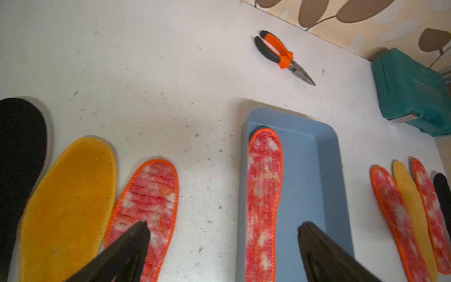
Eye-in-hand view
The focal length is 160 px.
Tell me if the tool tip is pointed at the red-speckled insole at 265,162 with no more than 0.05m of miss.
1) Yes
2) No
2

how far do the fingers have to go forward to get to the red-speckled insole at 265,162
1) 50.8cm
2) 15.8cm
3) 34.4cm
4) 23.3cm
2

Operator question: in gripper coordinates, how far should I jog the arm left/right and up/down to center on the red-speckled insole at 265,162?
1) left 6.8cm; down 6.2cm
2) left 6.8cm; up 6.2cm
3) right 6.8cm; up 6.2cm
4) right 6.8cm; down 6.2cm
4

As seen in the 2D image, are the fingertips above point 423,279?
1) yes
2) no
1

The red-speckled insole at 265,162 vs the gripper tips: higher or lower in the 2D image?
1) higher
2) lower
1

